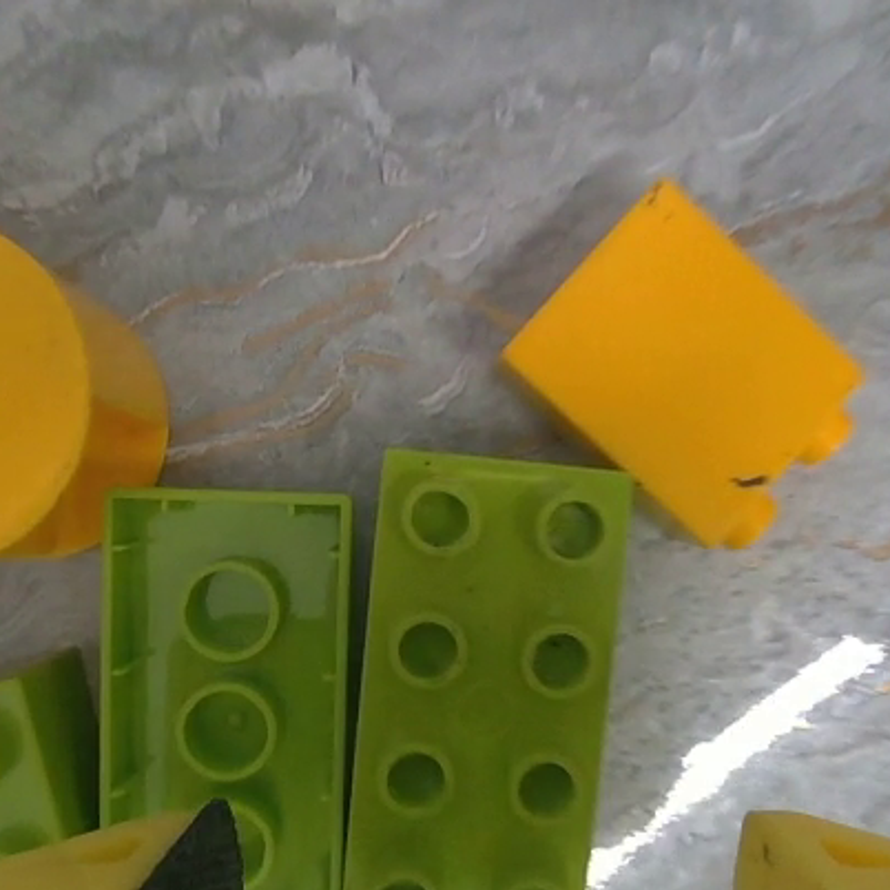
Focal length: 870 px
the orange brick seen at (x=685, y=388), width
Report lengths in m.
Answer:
0.038
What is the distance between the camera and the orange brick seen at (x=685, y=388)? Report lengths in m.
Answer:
0.113
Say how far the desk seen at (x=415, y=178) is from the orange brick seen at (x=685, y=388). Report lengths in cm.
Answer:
4.9
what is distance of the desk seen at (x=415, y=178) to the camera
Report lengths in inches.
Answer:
4.9
